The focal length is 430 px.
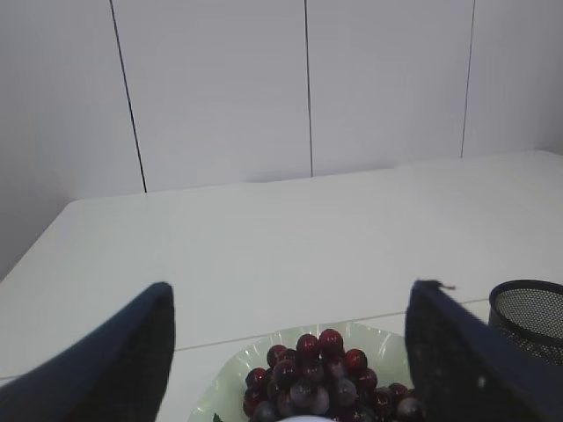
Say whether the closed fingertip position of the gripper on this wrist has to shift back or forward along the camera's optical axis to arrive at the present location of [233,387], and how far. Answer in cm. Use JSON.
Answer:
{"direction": "forward", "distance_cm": 23.9}

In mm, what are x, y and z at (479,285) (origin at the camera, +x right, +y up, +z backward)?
(254, -115, -560)

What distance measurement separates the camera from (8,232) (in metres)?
0.953

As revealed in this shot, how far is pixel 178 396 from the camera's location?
0.419 metres

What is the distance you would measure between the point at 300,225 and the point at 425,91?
47.3 centimetres

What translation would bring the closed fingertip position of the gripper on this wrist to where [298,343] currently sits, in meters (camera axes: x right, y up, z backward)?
(0.010, -0.082, -0.214)

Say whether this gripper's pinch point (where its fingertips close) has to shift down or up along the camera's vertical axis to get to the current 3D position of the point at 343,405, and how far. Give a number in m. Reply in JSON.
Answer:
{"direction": "down", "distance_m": 0.114}

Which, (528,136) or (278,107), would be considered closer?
(278,107)

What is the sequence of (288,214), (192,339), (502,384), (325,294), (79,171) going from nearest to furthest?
(502,384) → (192,339) → (325,294) → (288,214) → (79,171)

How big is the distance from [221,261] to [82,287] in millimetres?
200

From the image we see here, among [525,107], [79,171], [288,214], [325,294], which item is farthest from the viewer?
[525,107]

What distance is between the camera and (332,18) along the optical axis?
2.971 feet

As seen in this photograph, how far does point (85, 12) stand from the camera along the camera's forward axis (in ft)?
2.719

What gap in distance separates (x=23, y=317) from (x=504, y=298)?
0.564m

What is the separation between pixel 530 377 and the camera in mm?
73

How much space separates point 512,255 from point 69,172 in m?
0.853

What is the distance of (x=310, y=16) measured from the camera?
0.896 metres

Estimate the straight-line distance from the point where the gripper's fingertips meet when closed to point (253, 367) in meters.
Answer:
0.286

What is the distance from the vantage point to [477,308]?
0.515 meters

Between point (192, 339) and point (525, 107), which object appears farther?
point (525, 107)

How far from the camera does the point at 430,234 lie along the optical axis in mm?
708

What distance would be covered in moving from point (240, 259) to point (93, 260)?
24.3 centimetres

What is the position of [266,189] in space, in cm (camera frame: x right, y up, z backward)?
(-3.5, 1.4, -98.0)

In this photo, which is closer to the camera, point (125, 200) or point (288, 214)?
point (288, 214)

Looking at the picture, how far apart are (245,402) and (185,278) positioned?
0.315m

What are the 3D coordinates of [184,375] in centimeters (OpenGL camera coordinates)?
(-10.0, -18.4, -44.5)

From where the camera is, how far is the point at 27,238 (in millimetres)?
968
